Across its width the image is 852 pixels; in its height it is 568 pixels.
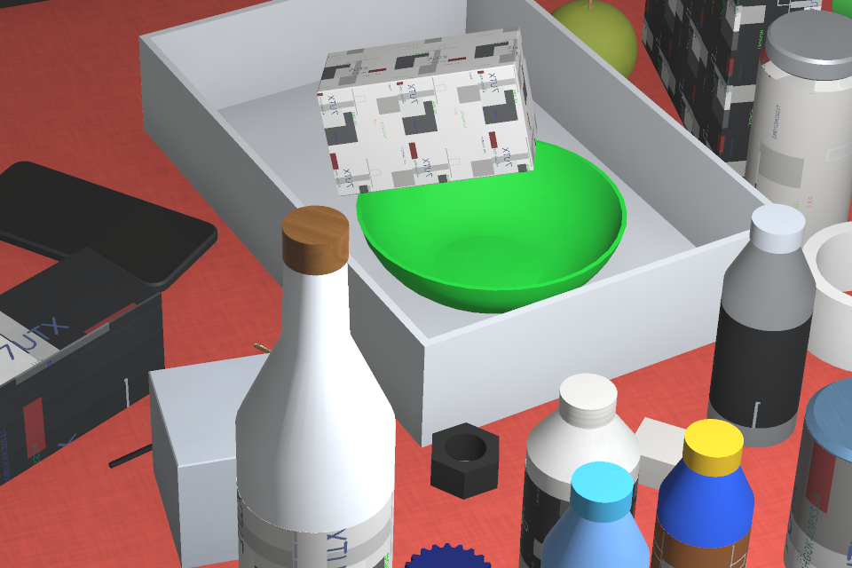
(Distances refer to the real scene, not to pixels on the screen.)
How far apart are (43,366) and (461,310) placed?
273 millimetres

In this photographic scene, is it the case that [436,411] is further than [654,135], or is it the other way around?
[654,135]

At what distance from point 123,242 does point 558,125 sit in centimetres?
32.5

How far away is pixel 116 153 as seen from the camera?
1.686 m

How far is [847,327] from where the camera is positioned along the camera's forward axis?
1502 mm

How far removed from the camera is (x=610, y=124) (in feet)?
5.457

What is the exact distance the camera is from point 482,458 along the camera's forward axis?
4.638ft

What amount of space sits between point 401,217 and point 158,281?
16.2 centimetres

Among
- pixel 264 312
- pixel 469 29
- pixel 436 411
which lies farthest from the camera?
pixel 469 29

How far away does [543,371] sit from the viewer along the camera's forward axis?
1470 mm

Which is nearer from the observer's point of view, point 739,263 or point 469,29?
point 739,263

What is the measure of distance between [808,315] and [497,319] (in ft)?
0.580

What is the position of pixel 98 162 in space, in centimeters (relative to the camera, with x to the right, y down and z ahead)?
(-22.1, -8.2, 167.6)

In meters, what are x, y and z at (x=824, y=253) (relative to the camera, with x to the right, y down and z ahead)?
(0.248, -0.019, 1.550)

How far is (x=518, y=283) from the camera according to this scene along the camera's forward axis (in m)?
1.569

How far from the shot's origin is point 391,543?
1.217 metres

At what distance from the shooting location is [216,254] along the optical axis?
5.240 feet
